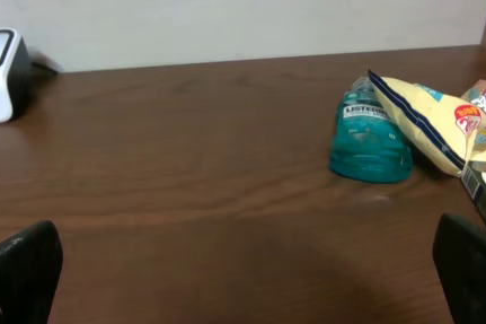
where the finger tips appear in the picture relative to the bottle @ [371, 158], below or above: below
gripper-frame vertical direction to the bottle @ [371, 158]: down
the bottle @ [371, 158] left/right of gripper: right
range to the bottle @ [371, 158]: 34.9 centimetres
